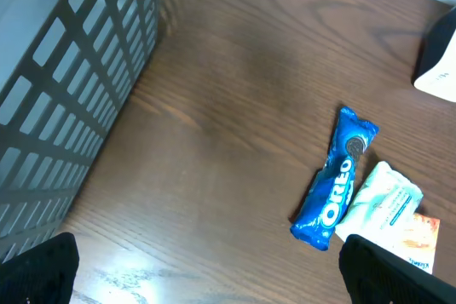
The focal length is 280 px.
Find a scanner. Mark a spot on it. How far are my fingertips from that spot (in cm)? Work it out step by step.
Where the fingertips would meet: pixel (204, 249), depth ~ 9.5 cm
Scanner: pixel (448, 58), depth ~ 36.4 cm
Ahead = object depth - fingertip depth = 36.4 - 9.5 = 26.9 cm
Right of the fingertips ~ 32.2 cm
Down from the fingertips ~ -15.8 cm
Straight-line distance = sqrt(ahead**2 + right**2 + down**2) = sqrt(26.9**2 + 32.2**2 + (-15.8)**2) = 44.8 cm
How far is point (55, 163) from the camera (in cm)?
24.3
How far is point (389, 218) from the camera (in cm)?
34.9
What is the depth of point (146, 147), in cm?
37.0
